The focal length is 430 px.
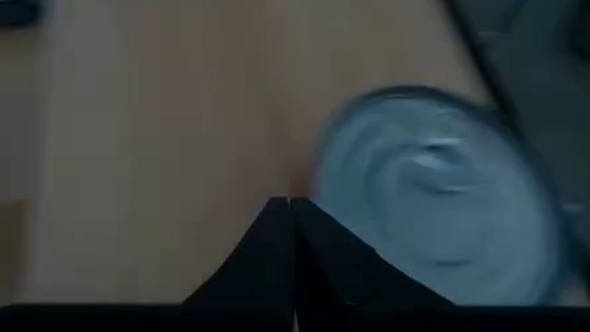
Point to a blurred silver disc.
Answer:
(437, 194)

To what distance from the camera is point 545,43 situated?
146.2 centimetres

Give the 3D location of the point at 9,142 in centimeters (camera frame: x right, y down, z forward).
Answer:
(-20.9, -1.7, 29.3)

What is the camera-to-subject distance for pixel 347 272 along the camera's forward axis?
2.76 inches

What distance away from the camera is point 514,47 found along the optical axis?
1.429 meters

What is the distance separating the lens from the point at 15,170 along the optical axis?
28.6cm

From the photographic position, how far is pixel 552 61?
4.676 ft

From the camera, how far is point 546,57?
1.431 metres

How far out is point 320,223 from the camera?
0.298 feet

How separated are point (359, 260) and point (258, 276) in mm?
18

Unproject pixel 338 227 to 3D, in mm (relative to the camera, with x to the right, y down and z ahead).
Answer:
(8, 12, 90)

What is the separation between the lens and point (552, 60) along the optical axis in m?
1.428

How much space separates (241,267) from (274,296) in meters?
0.010

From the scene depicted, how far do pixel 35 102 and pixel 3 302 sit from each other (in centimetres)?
14.8

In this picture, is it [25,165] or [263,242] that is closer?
[263,242]

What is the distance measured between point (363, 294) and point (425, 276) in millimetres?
82
